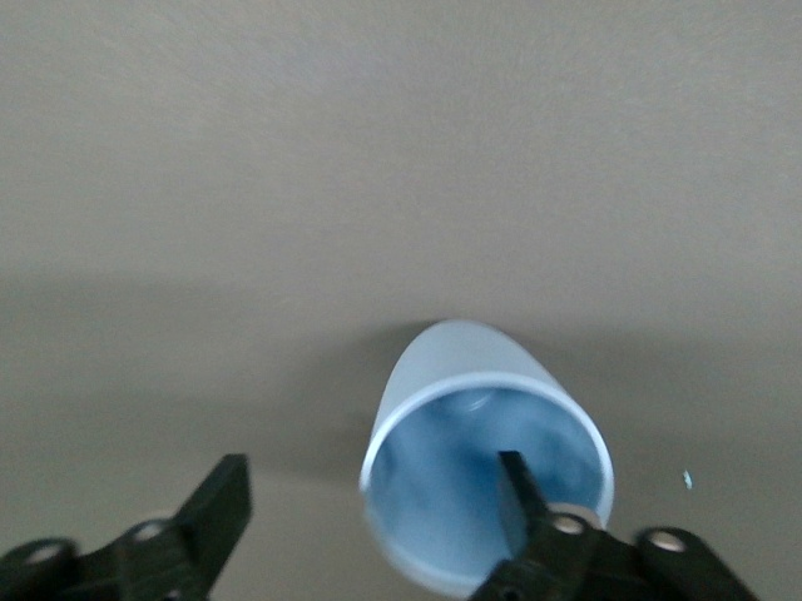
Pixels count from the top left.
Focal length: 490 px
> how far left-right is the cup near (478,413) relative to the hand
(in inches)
right by 1.7 in
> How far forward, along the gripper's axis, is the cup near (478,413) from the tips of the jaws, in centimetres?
5.4 cm
